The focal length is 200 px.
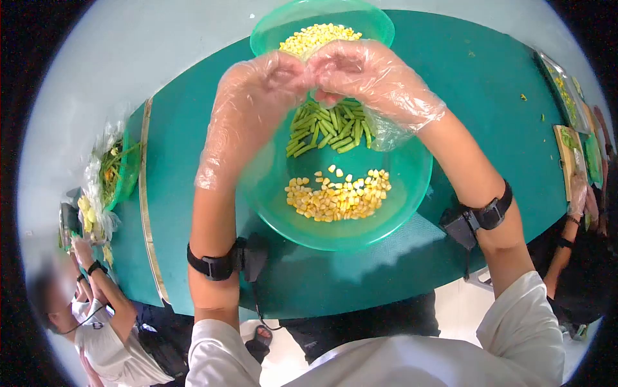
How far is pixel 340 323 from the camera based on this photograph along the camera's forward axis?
38.5cm

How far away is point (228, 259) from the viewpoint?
218 mm

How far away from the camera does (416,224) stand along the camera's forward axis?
277 mm

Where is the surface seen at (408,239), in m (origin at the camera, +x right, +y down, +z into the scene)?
(0.135, 0.054, 0.278)

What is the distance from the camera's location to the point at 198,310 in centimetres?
21.7

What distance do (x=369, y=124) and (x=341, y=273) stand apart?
8.31 inches

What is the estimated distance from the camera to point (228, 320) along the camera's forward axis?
238 millimetres

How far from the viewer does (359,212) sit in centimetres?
26.8

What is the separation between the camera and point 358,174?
0.28m

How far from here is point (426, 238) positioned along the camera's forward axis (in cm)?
27.6

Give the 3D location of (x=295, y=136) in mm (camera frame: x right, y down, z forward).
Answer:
(-37, -104, 289)

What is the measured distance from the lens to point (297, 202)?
0.905 ft

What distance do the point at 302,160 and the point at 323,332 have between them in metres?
0.38

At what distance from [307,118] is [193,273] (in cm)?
27.2

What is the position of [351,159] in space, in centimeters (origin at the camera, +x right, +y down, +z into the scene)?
(4.6, -6.8, 28.6)
